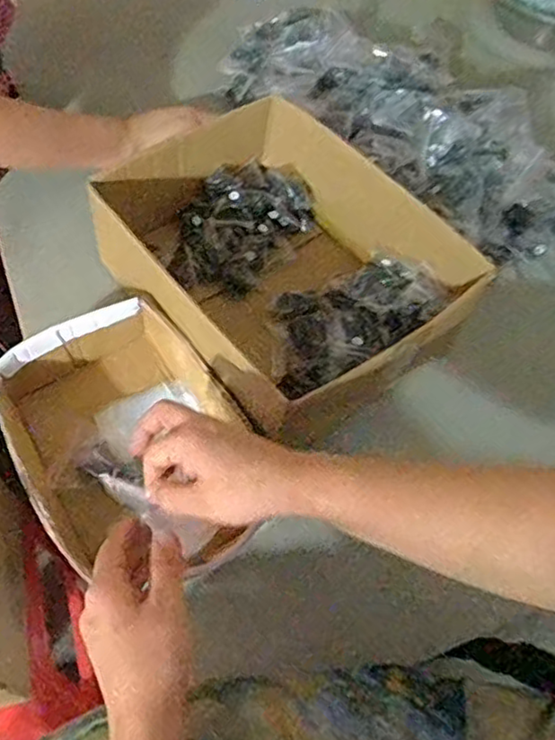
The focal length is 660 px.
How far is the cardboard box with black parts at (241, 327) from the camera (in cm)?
66.8
